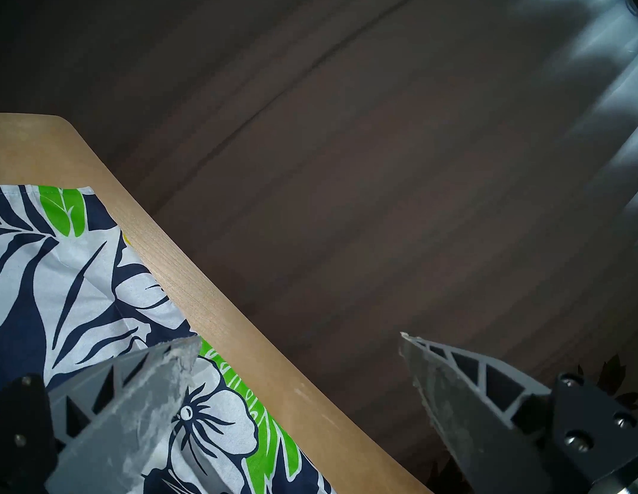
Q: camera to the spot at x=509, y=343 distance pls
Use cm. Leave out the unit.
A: 105
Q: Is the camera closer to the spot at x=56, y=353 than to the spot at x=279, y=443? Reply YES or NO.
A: YES
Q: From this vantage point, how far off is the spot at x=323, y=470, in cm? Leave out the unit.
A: 32
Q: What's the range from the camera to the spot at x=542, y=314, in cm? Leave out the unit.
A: 103
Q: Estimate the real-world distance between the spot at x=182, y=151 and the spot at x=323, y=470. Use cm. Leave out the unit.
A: 83
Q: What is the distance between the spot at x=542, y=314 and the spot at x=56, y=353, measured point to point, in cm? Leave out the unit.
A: 137
